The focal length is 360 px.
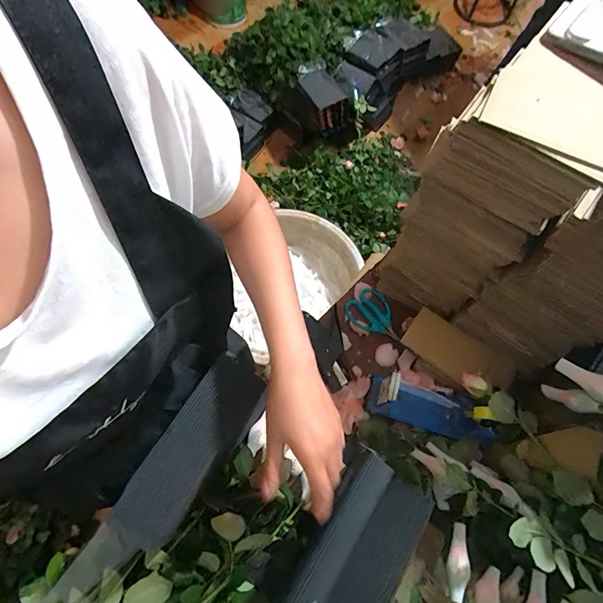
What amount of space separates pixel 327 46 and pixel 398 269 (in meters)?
1.569

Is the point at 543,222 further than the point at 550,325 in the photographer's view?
No

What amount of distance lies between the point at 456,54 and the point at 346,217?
1.312m

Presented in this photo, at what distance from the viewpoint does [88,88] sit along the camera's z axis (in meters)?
0.192

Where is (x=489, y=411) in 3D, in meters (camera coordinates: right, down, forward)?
(0.256, 0.150, 0.493)

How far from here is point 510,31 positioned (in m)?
2.021

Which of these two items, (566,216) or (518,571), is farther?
(518,571)

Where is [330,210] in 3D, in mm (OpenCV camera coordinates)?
(134, -412, 1646)

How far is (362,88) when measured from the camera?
1641 millimetres

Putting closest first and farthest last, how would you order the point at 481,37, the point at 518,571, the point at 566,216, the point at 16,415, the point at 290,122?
the point at 16,415 → the point at 566,216 → the point at 518,571 → the point at 290,122 → the point at 481,37

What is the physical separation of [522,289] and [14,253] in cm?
54.5

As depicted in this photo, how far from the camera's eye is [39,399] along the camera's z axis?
0.222m

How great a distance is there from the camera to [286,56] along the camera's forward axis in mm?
1597

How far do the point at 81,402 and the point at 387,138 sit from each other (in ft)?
6.537

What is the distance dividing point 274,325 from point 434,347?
0.399 meters

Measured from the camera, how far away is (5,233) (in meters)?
0.184

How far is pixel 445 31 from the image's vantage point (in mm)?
2032

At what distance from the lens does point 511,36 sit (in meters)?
2.019

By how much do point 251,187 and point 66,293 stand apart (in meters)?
0.270

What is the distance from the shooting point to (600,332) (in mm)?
460

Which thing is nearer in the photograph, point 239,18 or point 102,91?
point 102,91

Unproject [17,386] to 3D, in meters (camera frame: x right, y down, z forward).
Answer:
(-0.167, 0.050, 0.212)

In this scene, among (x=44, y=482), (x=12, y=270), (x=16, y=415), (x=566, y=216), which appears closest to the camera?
(x=12, y=270)
